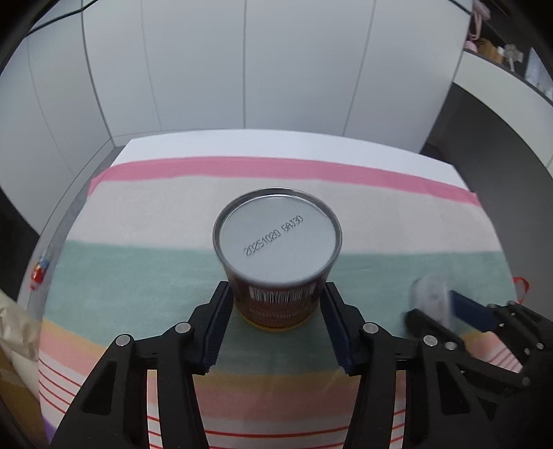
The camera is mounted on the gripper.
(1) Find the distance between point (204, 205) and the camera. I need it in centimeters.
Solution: 17.5 cm.
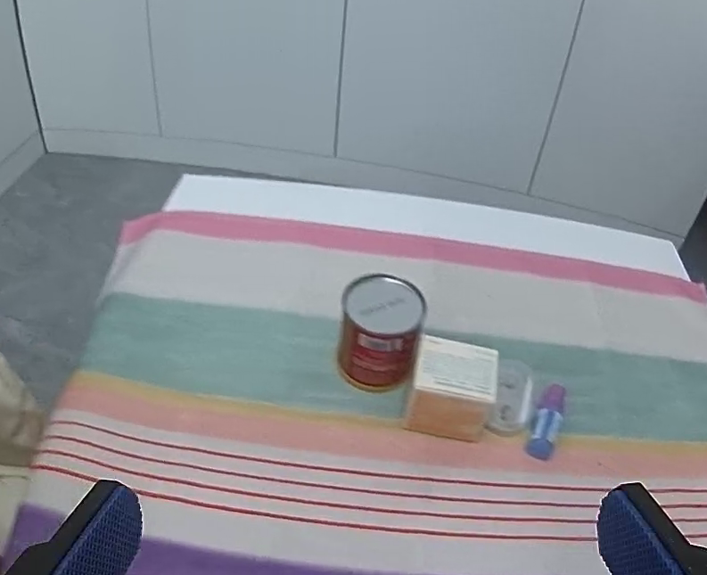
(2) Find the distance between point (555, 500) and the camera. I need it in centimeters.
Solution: 32.4 cm.
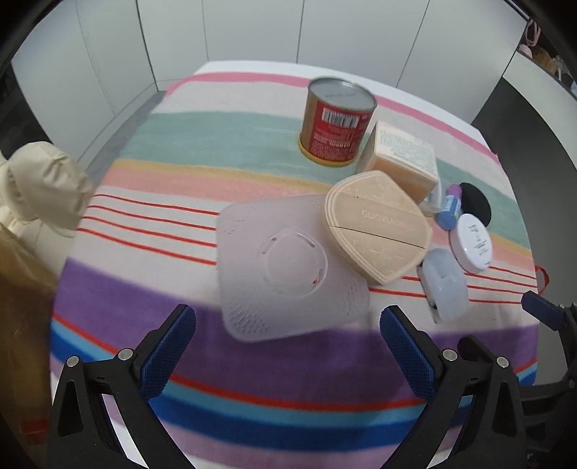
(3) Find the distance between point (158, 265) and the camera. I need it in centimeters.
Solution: 13.5 cm.
